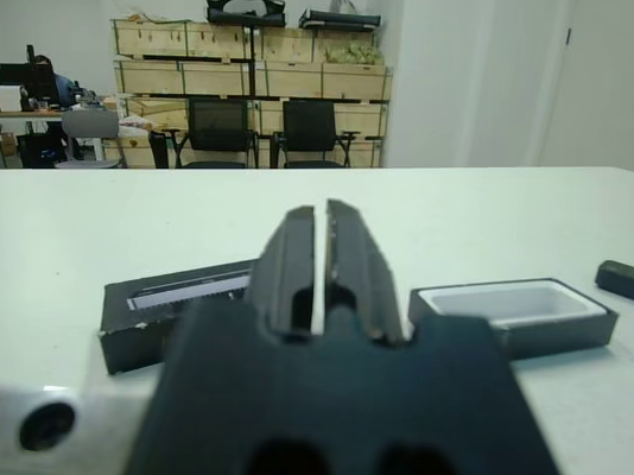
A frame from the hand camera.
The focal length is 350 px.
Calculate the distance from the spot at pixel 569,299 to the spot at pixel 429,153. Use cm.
That's roughly 180.4 cm.
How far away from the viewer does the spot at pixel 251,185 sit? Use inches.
The depth is 22.2 in.
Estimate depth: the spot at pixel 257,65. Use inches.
Roughly 72.1 in.
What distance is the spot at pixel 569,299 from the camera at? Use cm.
I'd say 22.7 cm.
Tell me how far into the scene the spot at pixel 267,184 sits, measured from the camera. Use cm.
Its depth is about 57.6 cm.
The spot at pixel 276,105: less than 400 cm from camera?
yep
